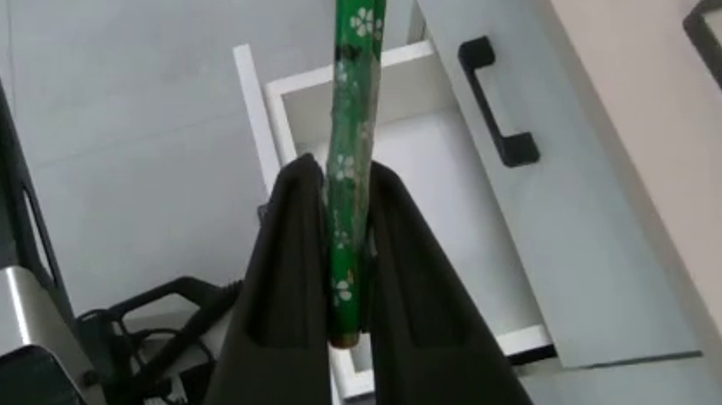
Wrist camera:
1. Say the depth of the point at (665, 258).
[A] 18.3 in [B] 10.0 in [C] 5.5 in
B
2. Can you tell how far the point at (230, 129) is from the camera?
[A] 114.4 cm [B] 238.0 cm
A
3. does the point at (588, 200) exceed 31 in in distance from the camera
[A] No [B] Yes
A
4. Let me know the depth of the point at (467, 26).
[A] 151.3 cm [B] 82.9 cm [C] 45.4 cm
C
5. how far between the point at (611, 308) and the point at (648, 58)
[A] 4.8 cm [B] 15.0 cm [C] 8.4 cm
B
